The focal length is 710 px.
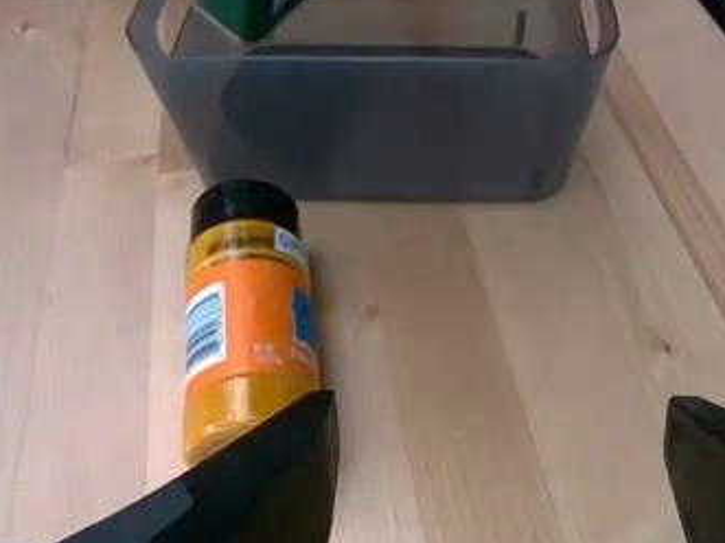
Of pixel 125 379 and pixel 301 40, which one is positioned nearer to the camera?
pixel 125 379

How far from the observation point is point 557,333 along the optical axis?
0.290m

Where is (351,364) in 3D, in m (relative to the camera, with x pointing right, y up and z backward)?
(-0.004, -0.038, -0.288)

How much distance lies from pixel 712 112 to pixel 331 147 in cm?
21.4

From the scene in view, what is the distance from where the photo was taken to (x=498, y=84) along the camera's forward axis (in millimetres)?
281

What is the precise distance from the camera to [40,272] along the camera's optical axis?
1.090ft

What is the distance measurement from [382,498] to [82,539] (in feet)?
0.652

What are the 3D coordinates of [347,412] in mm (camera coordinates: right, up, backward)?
(-5, -55, -274)

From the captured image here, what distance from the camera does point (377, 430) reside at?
0.269 m

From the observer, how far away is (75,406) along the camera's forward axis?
287 millimetres

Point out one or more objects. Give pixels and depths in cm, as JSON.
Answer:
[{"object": "grey bin", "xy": [369, 99], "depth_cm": 29.3}]

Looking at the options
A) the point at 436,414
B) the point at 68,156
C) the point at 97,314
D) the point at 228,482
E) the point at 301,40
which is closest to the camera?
the point at 228,482

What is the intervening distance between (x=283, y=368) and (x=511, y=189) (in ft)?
0.496

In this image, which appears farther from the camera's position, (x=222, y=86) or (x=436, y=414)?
(x=222, y=86)

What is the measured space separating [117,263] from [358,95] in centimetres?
13.6

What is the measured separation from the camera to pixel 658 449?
0.255 metres

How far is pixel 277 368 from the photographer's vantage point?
237 millimetres

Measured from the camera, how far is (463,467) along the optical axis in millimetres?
256
